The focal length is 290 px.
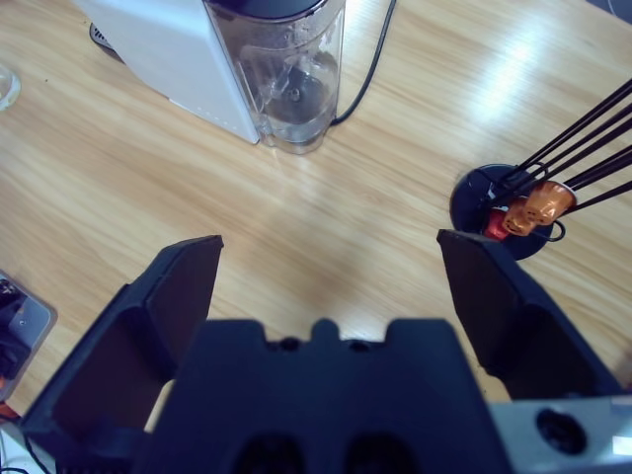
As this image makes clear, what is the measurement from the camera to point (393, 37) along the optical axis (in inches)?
14.73

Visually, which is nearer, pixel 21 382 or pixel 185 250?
pixel 185 250

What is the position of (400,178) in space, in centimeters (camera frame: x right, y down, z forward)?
(8.8, -8.4, 34.0)

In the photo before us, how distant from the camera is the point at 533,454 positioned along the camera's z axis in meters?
0.041

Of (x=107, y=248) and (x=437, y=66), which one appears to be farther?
(x=437, y=66)

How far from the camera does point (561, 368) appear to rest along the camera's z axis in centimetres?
6.3

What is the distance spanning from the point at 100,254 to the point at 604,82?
0.650 m

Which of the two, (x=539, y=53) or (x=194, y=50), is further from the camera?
(x=539, y=53)

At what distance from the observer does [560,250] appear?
32.3 centimetres

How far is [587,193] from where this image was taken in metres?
0.334

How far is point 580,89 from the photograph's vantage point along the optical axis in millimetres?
358

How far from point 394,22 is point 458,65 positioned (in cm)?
10.2

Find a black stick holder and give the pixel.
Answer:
(504,211)

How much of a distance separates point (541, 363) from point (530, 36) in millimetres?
484

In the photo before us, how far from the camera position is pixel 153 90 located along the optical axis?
366 mm

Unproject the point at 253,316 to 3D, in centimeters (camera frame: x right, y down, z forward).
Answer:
(-7.6, 7.0, 31.4)

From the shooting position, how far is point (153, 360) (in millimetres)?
79

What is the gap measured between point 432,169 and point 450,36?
188 millimetres

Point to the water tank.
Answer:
[291,69]
